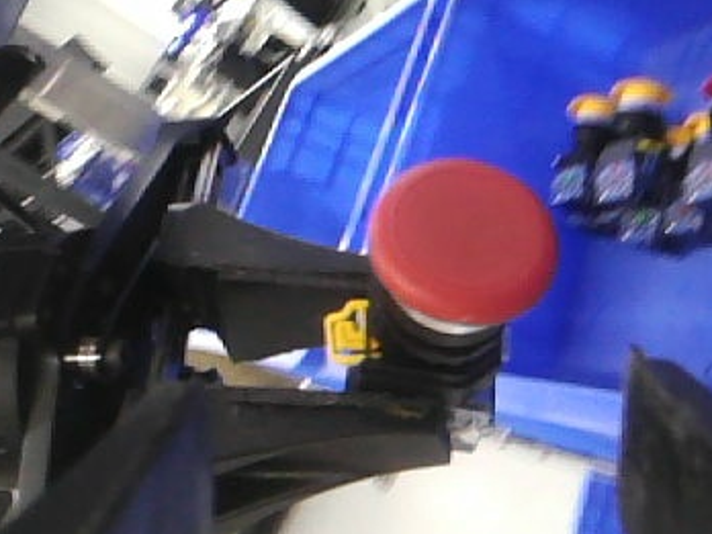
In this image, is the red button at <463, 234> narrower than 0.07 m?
Yes.

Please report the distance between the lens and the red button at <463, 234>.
Approx. 19.6 cm.

